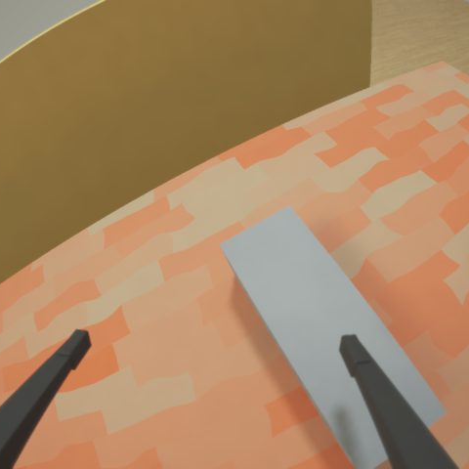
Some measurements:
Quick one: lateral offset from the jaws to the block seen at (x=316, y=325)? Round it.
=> Right by 5 cm.
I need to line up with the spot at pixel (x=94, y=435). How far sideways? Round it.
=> Left by 9 cm.
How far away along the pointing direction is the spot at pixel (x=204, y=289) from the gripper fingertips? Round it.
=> 11 cm.
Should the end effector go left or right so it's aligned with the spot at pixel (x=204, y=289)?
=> Left.
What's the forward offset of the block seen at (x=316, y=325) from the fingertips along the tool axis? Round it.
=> 4 cm.
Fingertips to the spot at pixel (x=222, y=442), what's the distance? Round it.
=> 10 cm.
